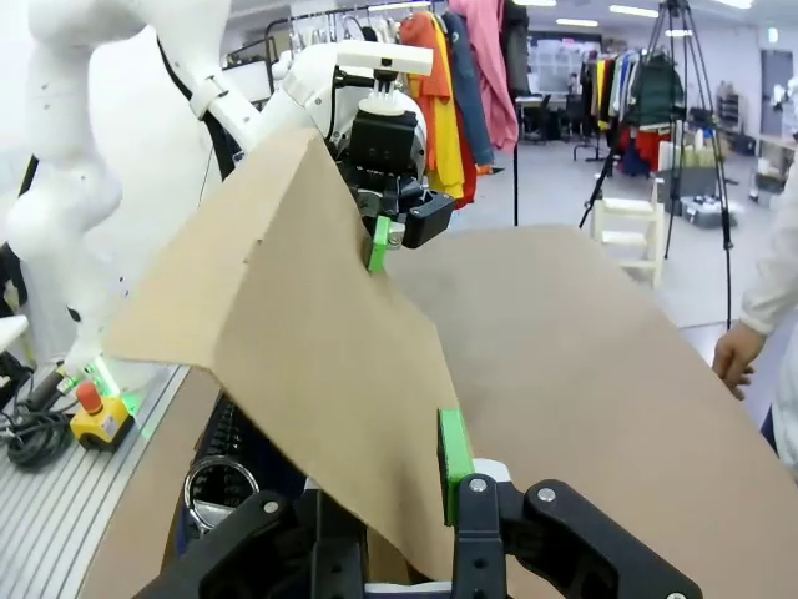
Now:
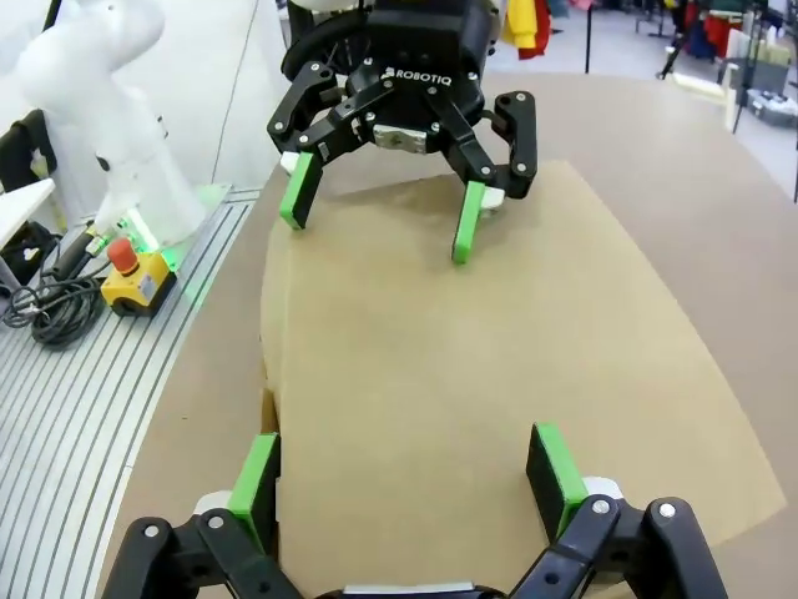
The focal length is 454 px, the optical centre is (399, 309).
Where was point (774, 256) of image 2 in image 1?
[632, 372]
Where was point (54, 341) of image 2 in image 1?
[27, 463]
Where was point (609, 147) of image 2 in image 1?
[490, 299]
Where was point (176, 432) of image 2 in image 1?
[129, 534]
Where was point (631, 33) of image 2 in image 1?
[569, 161]
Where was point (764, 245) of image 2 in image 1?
[623, 364]
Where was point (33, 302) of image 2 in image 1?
[8, 427]
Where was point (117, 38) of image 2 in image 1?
[86, 205]
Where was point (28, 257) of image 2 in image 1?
[1, 384]
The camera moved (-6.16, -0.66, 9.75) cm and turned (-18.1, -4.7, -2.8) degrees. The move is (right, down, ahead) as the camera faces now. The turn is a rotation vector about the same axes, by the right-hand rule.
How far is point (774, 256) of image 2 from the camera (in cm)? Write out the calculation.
In image 1: (632, 372)
Lens distortion: too large to triangulate
Depth ≈ 29.9 cm
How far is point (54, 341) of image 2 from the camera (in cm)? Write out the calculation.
In image 1: (27, 463)
Lens distortion: too large to triangulate
Depth ≈ 53.3 cm
